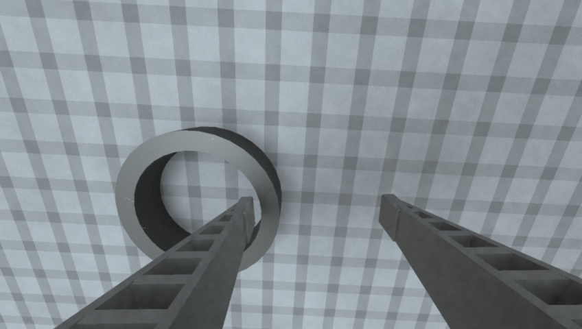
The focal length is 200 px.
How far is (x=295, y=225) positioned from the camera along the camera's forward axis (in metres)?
0.148

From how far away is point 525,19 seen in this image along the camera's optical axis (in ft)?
0.361

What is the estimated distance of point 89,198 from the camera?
144 mm

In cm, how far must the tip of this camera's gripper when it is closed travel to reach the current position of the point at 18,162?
20.6

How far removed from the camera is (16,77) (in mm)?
122

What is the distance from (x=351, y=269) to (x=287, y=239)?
2.26 inches

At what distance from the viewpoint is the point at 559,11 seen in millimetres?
109

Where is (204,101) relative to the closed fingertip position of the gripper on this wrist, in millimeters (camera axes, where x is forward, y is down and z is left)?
(10, -65, 69)

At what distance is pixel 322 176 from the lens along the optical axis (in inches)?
5.39

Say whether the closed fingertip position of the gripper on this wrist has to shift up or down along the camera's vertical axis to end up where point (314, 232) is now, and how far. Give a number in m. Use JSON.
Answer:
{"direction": "down", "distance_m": 0.025}

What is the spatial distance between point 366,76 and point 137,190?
15.3cm

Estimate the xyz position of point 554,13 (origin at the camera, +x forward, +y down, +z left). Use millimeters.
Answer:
(109, -83, -145)

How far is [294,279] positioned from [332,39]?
6.86 inches

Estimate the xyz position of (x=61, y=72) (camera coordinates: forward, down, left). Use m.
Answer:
(0.121, -0.056, 0.140)

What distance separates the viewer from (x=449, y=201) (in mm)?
141

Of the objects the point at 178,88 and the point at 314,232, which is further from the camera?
the point at 314,232

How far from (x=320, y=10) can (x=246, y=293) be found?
20.9 cm

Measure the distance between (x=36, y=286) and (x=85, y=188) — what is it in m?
0.113

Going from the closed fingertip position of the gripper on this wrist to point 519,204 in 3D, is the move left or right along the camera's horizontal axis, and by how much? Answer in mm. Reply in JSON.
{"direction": "right", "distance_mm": 148}

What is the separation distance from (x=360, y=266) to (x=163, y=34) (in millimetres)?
207

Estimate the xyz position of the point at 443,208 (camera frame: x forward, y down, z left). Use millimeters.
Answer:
(142, 32, -109)

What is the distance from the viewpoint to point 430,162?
13.3 cm

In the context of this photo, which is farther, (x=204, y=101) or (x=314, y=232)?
(x=314, y=232)

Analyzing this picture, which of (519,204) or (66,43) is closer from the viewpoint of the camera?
(66,43)

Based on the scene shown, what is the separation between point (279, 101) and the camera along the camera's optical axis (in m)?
0.124
